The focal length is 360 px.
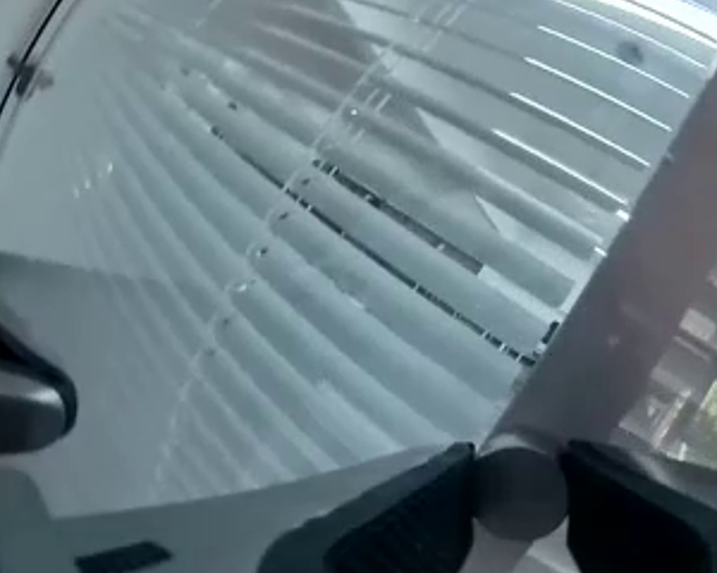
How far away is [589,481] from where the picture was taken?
0.076 metres

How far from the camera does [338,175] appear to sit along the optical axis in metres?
0.197

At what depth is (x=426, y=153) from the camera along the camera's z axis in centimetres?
17.1

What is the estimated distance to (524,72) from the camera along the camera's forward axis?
147 mm

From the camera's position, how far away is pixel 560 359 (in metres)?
0.096

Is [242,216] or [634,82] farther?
[242,216]

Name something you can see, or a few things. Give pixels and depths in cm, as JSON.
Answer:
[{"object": "wand", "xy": [519, 495], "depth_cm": 9.5}]

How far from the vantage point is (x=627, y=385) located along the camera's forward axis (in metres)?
0.085

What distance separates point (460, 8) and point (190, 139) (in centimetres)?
21.6

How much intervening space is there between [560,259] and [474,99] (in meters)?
0.092

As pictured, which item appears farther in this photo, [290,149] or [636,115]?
[290,149]

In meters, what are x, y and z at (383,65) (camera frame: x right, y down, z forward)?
(0.006, -0.127, 0.195)

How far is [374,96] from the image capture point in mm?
196

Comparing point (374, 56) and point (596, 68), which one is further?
point (374, 56)

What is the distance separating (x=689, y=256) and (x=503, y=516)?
103 millimetres

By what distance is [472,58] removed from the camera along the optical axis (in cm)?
16.3

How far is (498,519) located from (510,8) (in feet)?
0.770

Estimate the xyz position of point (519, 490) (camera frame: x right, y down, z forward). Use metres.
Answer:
(0.044, 0.064, 0.095)
